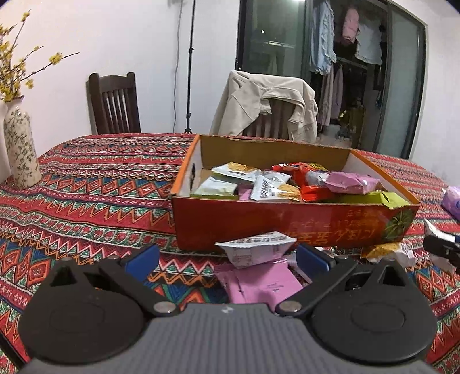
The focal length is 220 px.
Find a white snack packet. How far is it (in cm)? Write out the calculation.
Position in the image: (256, 249)
Endpoints: (227, 255), (294, 242)
Size in pixels = sqrt((294 - 227)**2 + (255 - 242)**2) = 68 px
True size ~ 5.7 cm
Distance from the camera = focal length * true size / size in pixels = 220 * 5.7 / 68 = 18.4 cm
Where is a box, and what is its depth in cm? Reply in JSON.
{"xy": [203, 222], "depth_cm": 20.5}
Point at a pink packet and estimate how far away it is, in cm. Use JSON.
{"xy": [353, 183], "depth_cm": 24.0}
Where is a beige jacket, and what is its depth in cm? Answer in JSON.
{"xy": [246, 94], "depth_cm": 106.1}
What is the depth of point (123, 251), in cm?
21.5
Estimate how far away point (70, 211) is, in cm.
26.1
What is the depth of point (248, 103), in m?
1.073
